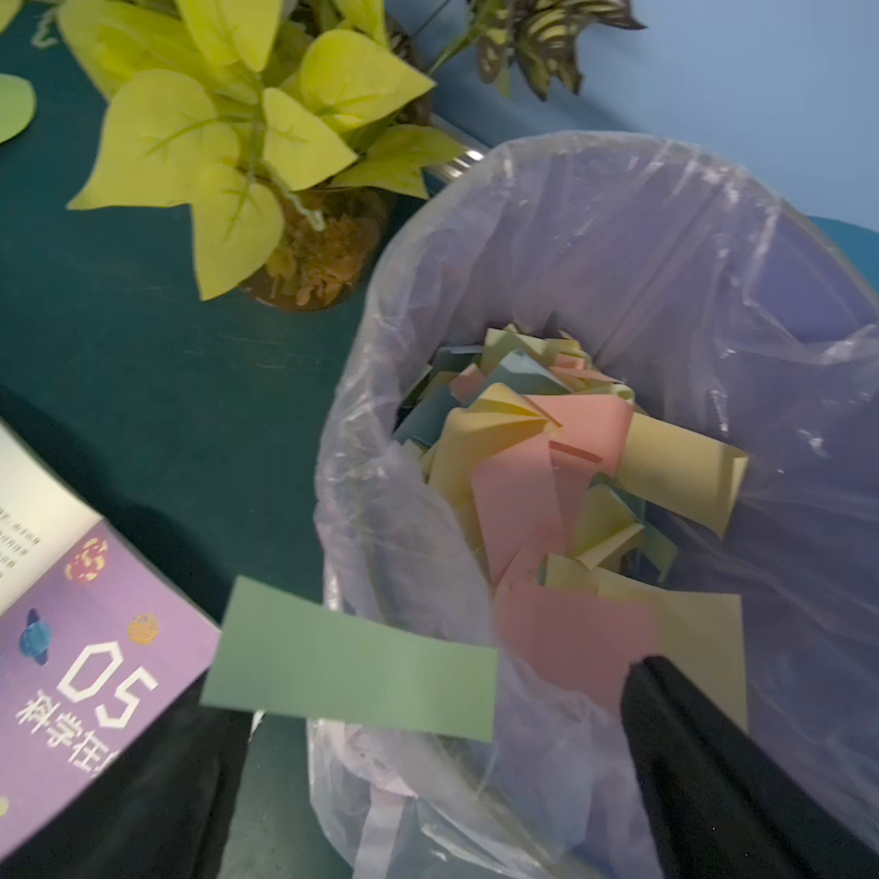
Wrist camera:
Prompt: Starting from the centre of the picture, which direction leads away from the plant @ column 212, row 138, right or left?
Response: right

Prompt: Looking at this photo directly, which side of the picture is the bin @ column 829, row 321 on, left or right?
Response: right

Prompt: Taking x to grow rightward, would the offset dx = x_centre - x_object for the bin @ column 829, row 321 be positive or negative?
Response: negative

